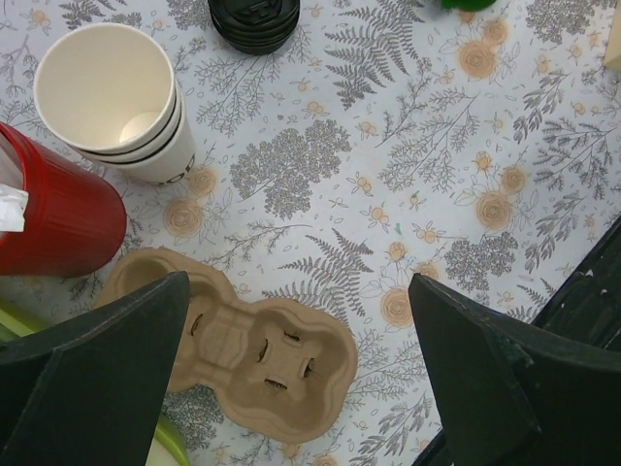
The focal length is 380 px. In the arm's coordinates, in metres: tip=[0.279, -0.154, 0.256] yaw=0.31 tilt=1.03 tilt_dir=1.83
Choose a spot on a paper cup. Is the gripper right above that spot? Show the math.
Paper cup: at (104, 82)
Going straight down, the gripper lands at: (281, 289)
Offset right in the image ≈ -0.140 m
Offset up in the image ≈ 0.155 m
Image right, in the arm's axes = (cos(yaw), sin(yaw)) = (cos(0.31), sin(0.31)) = (0.952, 0.305)
Image up, in the arm's axes = (-sin(yaw), cos(yaw)) = (-0.305, 0.952)
Move = offset right * image right + offset up * image up = -0.140 * (0.952, 0.305) + 0.155 * (-0.305, 0.952) = (-0.181, 0.105) m
Target = tip + move = (0.279, -0.154) + (-0.181, 0.105) = (0.098, -0.049) m
Distance to move = sqrt((-0.181)^2 + 0.105^2) = 0.209 m
Lined up (within 0.02 m)? 0.209 >= 0.02, so no
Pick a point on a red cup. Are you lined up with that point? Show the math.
Red cup: at (72, 235)
Going straight down, the gripper lands at: (281, 289)
Offset right in the image ≈ -0.162 m
Offset up in the image ≈ 0.039 m
Image right, in the arm's axes = (cos(yaw), sin(yaw)) = (cos(0.31), sin(0.31)) = (0.952, 0.305)
Image up, in the arm's axes = (-sin(yaw), cos(yaw)) = (-0.305, 0.952)
Move = offset right * image right + offset up * image up = -0.162 * (0.952, 0.305) + 0.039 * (-0.305, 0.952) = (-0.166, -0.012) m
Target = tip + move = (0.279, -0.154) + (-0.166, -0.012) = (0.113, -0.166) m
Distance to move = sqrt((-0.166)^2 + (-0.012)^2) = 0.166 m
Lined up (within 0.02 m)? 0.166 >= 0.02, so no
